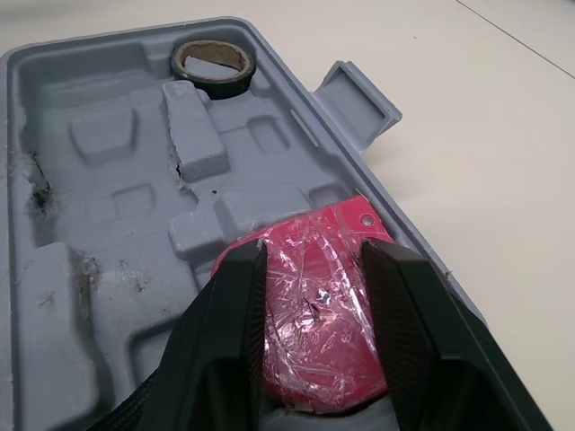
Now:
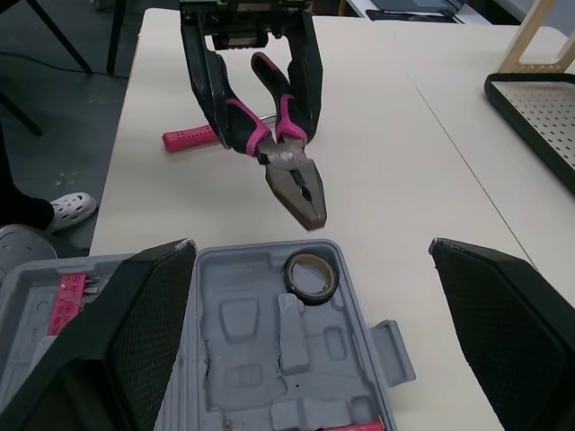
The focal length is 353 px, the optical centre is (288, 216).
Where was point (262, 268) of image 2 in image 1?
[139, 76]
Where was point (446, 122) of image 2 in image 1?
out of view
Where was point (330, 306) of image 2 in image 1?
[250, 95]
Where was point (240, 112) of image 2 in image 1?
out of view
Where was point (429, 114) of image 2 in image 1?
out of view
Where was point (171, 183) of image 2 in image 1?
out of view
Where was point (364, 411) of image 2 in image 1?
[333, 198]
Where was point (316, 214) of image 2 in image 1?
out of view
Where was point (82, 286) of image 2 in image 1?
out of view
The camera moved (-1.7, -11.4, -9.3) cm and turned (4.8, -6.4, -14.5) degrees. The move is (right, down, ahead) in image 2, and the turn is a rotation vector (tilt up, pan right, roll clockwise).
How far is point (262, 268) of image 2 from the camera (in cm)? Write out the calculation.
In image 1: (139, 76)
Lens distortion: small
Corrected for the turn = (139, 76) rotated by (-4.8, 6.4, 14.5) degrees = (220, 87)
Disparity in y = 87 - 268 = -181 px
Pixels from centre = 87 - 216 = -129 px
Depth = (focal length * move down - pixels from centre * move ahead) / disparity = (353 * (-11.4) - (-129) * (-9.3)) / (-181) = (-4024.2 - 1199.7) / (-181) = -5223.9 / (-181) = 28.9 cm
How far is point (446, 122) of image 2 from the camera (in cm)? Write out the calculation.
In image 1: out of view, so can't triangulate
Estimated depth: about 45.2 cm
